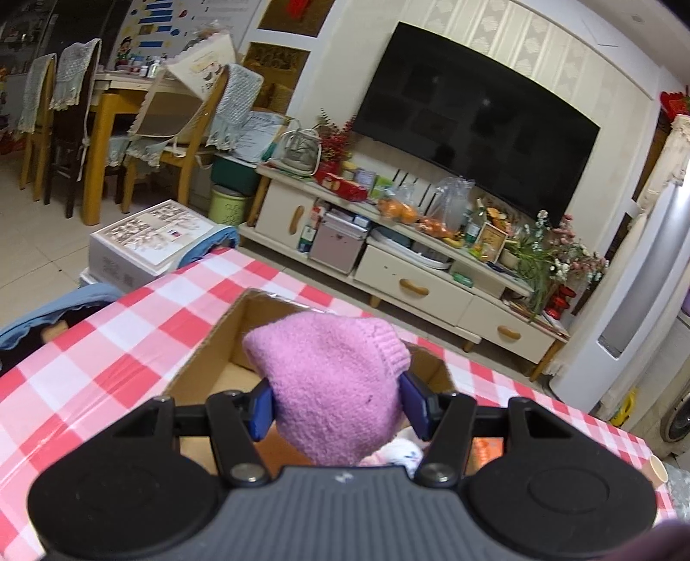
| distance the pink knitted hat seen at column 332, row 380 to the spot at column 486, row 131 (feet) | 5 |
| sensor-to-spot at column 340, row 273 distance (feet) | 5 |
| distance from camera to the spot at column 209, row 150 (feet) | 5 |
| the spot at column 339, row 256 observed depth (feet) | 5 |
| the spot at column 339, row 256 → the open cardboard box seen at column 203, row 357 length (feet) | 4 |
